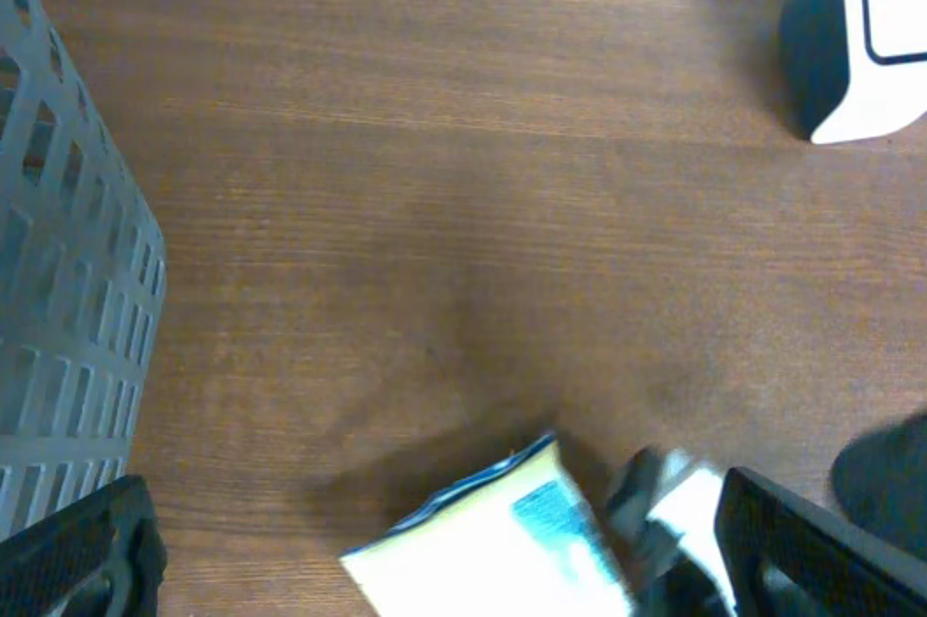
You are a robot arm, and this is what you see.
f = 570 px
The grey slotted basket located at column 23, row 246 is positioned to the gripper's left.
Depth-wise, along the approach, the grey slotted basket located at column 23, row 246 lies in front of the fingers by one hundred five millimetres.
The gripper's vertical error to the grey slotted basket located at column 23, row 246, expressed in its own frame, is seven millimetres up.
